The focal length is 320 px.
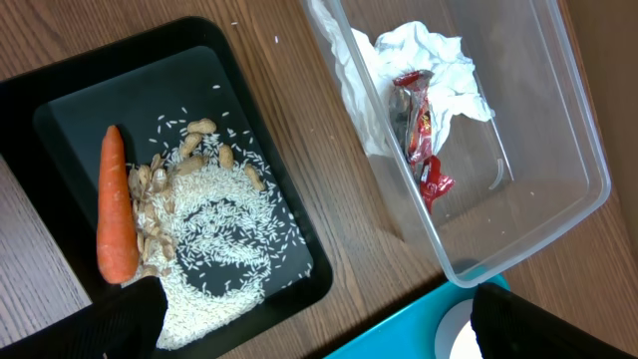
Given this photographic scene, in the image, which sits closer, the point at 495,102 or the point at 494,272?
the point at 494,272

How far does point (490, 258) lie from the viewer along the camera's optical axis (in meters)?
0.290

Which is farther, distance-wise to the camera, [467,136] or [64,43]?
[467,136]

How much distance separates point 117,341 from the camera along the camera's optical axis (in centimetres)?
7.4

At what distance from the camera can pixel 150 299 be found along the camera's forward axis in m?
0.088

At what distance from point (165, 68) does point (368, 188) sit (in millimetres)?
230

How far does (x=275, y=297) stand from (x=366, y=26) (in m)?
0.296

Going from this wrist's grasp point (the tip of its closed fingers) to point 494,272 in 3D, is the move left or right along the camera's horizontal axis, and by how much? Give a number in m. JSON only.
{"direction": "right", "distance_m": 0.149}

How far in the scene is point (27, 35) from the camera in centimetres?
27.1

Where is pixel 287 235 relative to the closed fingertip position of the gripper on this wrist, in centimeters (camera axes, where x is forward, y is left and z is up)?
(23.4, 3.3, -2.2)

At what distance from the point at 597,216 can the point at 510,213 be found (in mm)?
142

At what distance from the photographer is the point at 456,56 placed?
33.7 centimetres

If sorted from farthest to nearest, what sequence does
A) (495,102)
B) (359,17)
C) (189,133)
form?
(495,102), (359,17), (189,133)

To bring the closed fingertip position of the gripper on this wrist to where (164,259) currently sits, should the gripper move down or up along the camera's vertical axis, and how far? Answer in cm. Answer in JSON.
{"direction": "down", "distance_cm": 3.9}

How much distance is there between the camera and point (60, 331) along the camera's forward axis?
0.202 ft

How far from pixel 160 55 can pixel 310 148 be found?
161 millimetres

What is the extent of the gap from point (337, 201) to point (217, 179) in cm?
12.3

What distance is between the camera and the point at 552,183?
0.343 metres

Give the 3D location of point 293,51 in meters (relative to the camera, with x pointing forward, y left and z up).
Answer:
(0.324, 0.027, 0.130)

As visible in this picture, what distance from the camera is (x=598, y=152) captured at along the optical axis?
293 mm

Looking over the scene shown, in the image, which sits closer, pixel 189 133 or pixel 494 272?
pixel 494 272

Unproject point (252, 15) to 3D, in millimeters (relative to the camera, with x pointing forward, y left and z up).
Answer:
(313, 66, 161)

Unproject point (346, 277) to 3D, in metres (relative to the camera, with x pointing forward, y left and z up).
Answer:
(0.350, -0.028, -0.105)

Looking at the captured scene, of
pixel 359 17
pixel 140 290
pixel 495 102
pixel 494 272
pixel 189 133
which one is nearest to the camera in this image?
pixel 140 290

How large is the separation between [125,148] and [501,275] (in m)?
0.441

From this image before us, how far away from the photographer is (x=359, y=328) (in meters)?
0.357

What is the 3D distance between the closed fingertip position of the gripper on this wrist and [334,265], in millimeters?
258
